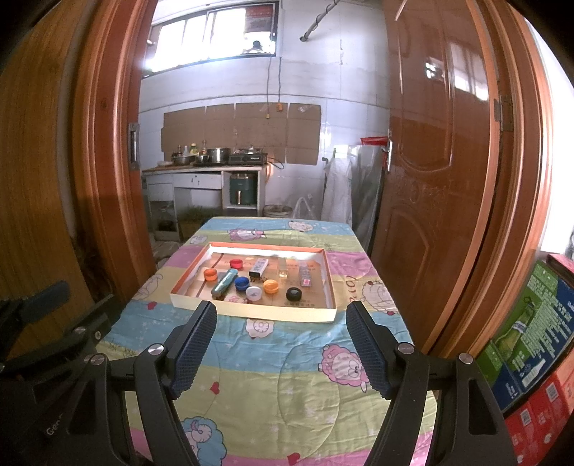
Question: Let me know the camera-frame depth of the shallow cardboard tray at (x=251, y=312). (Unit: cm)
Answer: Close to 35.8 cm.

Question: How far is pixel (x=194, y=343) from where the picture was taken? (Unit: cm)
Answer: Somewhere near 8.5 cm.

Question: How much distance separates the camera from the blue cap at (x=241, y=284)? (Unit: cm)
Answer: Close to 43.7 cm.

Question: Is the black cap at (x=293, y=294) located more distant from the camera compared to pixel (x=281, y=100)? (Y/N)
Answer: N.

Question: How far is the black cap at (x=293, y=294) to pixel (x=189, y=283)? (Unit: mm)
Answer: Looks like 219 mm.

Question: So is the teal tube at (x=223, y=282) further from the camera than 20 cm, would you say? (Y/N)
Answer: Y.

